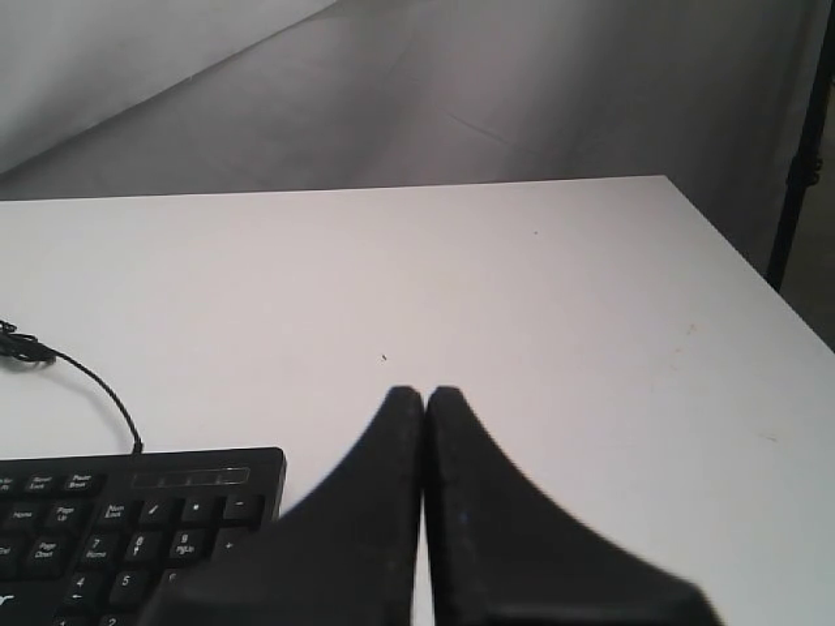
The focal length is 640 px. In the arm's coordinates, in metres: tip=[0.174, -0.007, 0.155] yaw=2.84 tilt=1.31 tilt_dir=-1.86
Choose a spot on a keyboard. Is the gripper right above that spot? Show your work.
Keyboard: at (99, 531)
Going straight down, the gripper lands: below the picture
Error right in the picture ≈ -0.150 m
Error up in the picture ≈ 0.100 m
Picture right, in the arm's axes = (cos(yaw), sin(yaw)) = (cos(2.84), sin(2.84)) = (-0.955, 0.297)
Picture up, in the arm's axes = (-sin(yaw), cos(yaw)) = (-0.297, -0.955)
Move = error right × picture right + error up × picture up = -0.150 × (-0.955, 0.297) + 0.100 × (-0.297, -0.955) = (0.114, -0.140) m
Target = tip + move = (0.174, -0.007) + (0.114, -0.140) = (0.288, -0.147) m
Distance to move = √(0.114² + (-0.140)²) = 0.181 m
Lined up (within 0.02 m)? 0.181 ≥ 0.02, so no
